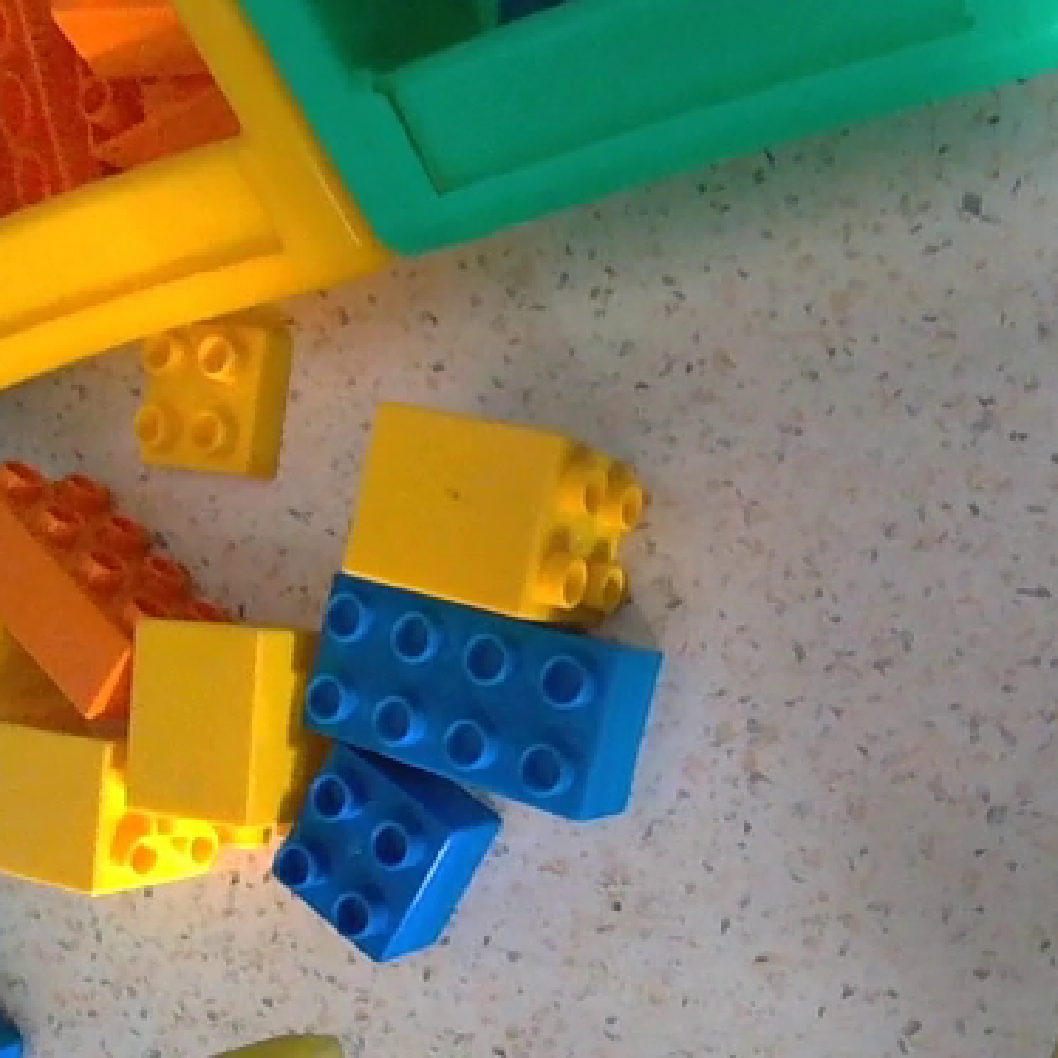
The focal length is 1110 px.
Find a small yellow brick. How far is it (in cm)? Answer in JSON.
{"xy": [502, 519], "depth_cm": 18.8}
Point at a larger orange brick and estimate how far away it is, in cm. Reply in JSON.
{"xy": [57, 561], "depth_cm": 22.6}
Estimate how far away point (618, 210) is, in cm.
21.5
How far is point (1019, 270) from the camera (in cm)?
18.9
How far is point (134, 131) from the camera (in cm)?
22.9
